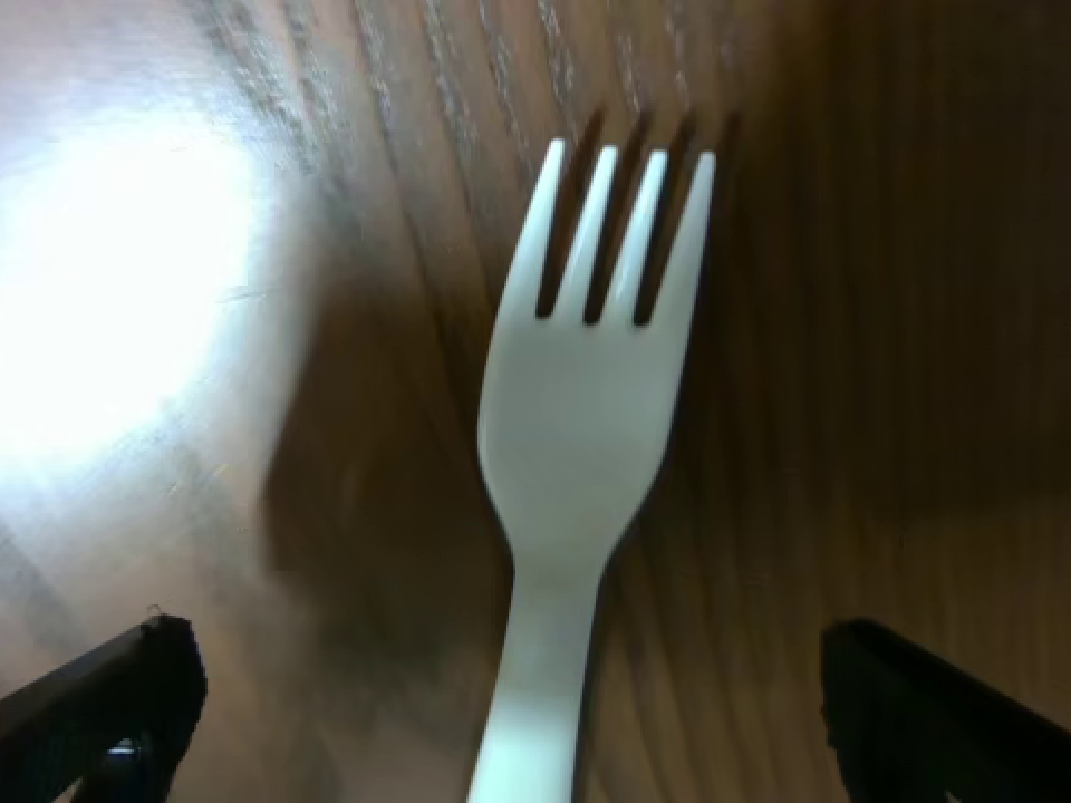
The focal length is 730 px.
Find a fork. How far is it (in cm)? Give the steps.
Position in the image: (583, 378)
Endpoints: (481, 457), (647, 488)
Apparent span = √((647 - 481)² + (488 - 457)²) = 169 px
Physical span ≈ 2.4 cm
Depth = focal length × physical span / apparent span = 730 × 2.4 / 169 = 10.4 cm
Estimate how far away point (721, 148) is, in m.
0.088
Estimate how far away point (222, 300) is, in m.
0.093
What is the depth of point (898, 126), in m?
0.087
